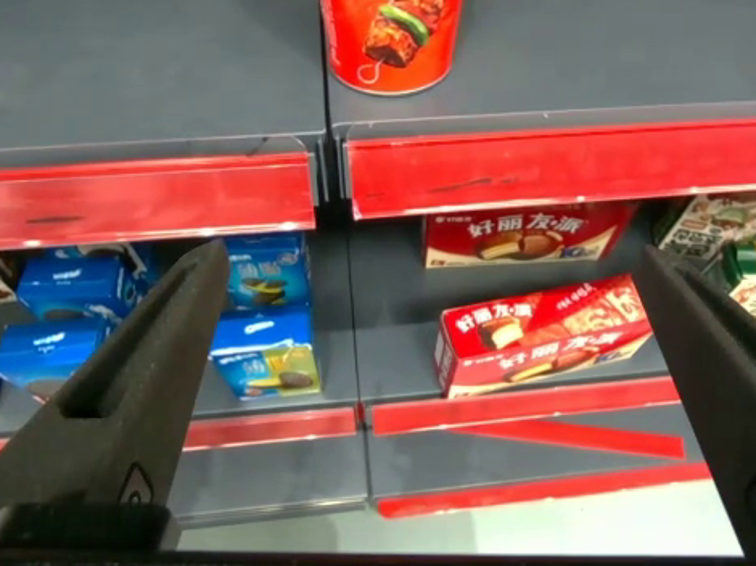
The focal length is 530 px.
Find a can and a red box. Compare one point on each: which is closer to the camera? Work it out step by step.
Can: at (391, 24), depth ≈ 23.4 cm
Red box: at (517, 340), depth ≈ 54.1 cm
Compare the depths: 23.4 < 54.1
Closer to the camera: can
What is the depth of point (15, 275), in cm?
62.7
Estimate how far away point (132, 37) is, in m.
0.29
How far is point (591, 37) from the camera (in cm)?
29.5
